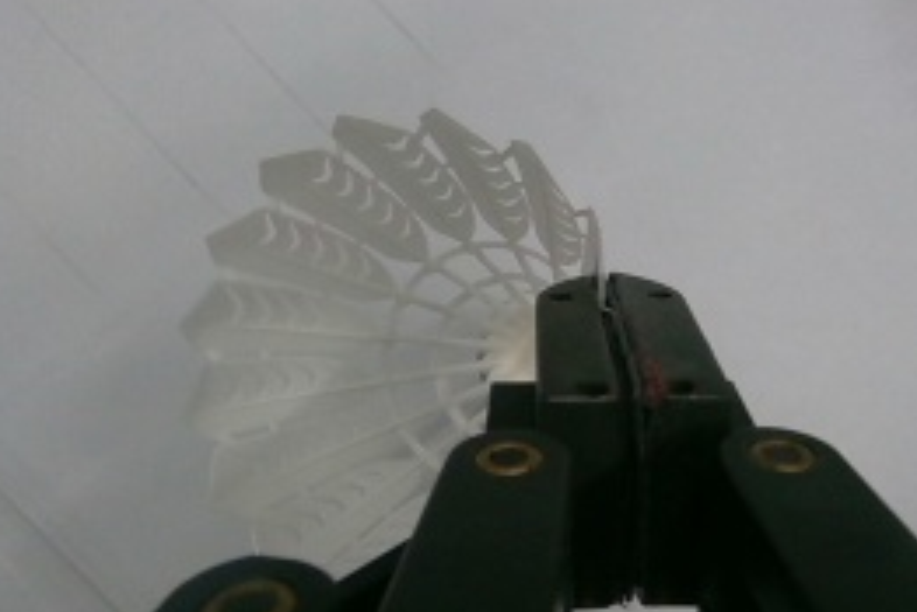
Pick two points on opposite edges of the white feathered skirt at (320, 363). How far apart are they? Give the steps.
Real span ≈ 9.9 cm
Opposite edges: (219, 495), (491, 143)
Apparent span = sqrt((491 - 219)^2 + (495 - 143)^2) = 445 px
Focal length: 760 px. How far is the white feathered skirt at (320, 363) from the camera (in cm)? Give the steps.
Depth = focal length * real span / apparent span = 760 * 9.9 / 445 = 16.9 cm
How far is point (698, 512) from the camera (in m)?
0.088
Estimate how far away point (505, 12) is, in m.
0.187
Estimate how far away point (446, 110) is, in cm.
18.0
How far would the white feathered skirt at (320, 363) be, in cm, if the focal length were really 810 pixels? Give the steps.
Depth = focal length * real span / apparent span = 810 * 9.9 / 445 = 18.0 cm
